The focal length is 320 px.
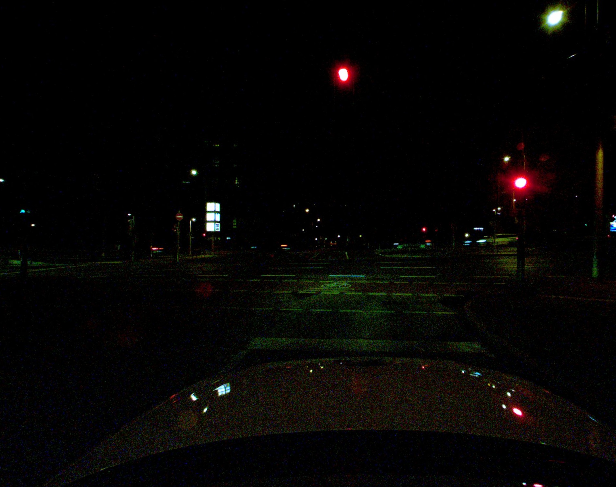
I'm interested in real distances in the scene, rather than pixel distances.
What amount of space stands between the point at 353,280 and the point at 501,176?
4491 centimetres

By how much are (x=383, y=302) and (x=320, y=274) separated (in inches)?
255

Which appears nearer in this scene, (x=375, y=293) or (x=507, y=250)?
(x=375, y=293)

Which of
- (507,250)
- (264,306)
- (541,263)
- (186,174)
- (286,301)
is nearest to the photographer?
(264,306)

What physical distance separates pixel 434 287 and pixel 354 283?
8.85ft

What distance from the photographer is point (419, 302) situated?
759 cm

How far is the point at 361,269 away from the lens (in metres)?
15.7

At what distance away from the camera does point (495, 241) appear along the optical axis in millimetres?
32810

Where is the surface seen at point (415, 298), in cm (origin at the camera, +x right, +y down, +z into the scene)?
(283, 142, 810)

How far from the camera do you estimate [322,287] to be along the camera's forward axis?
33.5 feet

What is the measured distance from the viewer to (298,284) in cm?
1102

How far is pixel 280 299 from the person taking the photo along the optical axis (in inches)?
333

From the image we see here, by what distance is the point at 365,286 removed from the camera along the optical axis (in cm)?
1028

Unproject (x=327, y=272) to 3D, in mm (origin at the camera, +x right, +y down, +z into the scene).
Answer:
(959, 1334, 15007)

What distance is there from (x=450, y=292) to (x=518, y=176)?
145 inches

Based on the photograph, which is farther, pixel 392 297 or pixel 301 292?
pixel 301 292

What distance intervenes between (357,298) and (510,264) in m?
12.5

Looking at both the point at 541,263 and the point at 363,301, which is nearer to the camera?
the point at 363,301

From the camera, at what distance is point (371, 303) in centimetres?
757

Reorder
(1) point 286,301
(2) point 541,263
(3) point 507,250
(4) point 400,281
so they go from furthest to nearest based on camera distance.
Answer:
(3) point 507,250 > (2) point 541,263 > (4) point 400,281 > (1) point 286,301

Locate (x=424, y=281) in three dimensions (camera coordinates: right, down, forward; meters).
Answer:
(4.20, 1.37, 11.11)

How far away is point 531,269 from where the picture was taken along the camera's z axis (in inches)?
540

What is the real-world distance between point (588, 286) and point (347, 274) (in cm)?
839
